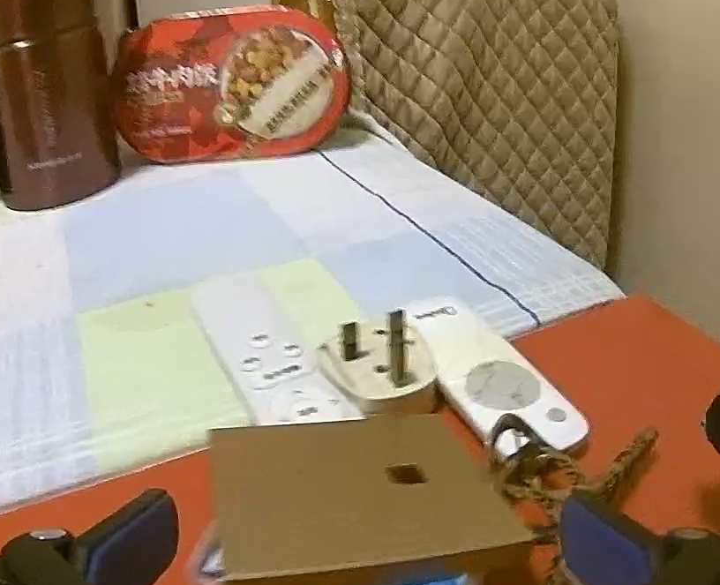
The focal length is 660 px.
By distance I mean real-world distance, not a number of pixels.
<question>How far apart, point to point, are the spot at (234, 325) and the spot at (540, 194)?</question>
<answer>23.4 inches</answer>
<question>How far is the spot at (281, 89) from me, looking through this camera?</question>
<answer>21.2 inches</answer>
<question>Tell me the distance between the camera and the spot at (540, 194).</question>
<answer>31.8 inches</answer>
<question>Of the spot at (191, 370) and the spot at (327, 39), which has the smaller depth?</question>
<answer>The spot at (191, 370)</answer>
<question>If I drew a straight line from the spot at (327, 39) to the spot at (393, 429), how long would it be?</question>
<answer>15.6 inches</answer>
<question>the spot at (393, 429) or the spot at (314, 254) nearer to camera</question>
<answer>The spot at (393, 429)</answer>
